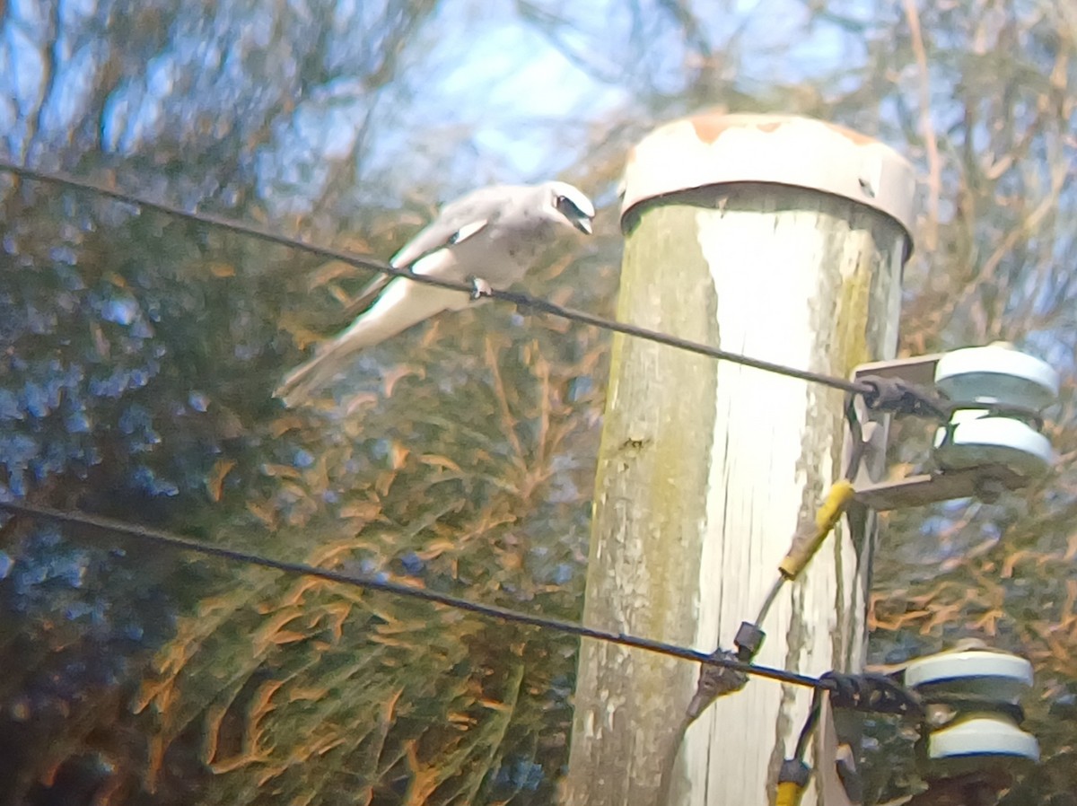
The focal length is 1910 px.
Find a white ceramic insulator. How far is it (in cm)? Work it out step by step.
Pixel: (992, 444)
Endpoints: (935, 436), (1054, 451)
Apparent size = √((1054 − 935)² + (451 − 436)²) = 120 px
True size ≈ 8.9 cm
Depth = focal length × true size / apparent size = 1910 × 8.9 / 120 = 141.7 cm
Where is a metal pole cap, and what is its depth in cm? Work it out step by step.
Pixel: (770, 162)
Endpoints: (630, 151), (915, 175)
Apparent size = √((915 − 630)² + (175 − 151)²) = 286 px
True size ≈ 21.9 cm
Depth = focal length × true size / apparent size = 1910 × 21.9 / 286 = 146.3 cm
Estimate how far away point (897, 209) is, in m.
1.468
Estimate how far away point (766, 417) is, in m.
1.409
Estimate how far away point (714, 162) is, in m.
1.462
